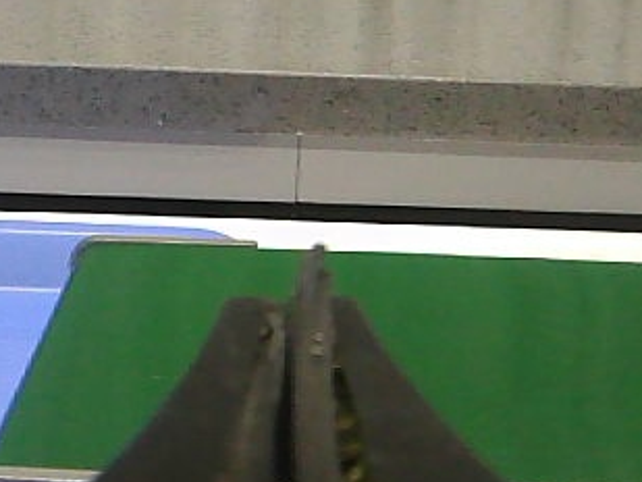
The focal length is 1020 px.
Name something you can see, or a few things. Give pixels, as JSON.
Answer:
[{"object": "grey stone ledge", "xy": [252, 13]}]

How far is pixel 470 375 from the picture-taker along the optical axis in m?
0.371

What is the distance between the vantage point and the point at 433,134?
2.008 ft

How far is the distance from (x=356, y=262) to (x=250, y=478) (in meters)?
0.360

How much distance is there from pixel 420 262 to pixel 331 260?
3.8 centimetres

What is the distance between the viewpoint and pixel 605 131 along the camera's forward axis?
614mm

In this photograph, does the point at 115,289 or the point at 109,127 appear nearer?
the point at 115,289

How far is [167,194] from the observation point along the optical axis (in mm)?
635

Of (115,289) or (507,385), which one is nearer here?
(507,385)

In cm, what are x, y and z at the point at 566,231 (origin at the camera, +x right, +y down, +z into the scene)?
(15.3, -0.6, 64.5)

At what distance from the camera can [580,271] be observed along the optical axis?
44.2 centimetres

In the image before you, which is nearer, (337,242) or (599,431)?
(599,431)

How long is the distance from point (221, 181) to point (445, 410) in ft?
1.028

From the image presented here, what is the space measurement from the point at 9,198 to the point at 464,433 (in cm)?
38.8

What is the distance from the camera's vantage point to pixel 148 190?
2.076 ft

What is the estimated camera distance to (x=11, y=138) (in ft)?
2.000

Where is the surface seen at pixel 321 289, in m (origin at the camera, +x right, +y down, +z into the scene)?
(0.000, 0.006, 0.125)

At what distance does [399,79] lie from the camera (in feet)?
1.948
